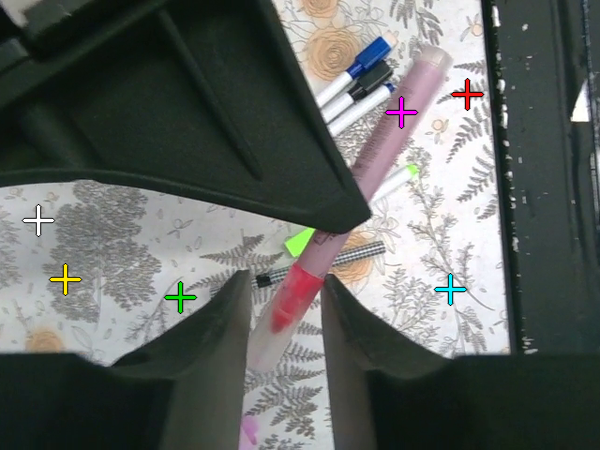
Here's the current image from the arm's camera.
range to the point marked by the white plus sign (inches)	11.8
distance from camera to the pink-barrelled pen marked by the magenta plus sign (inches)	5.0
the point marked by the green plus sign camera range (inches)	11.7
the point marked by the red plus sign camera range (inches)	11.5
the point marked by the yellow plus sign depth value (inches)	11.8
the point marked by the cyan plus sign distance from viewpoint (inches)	11.6
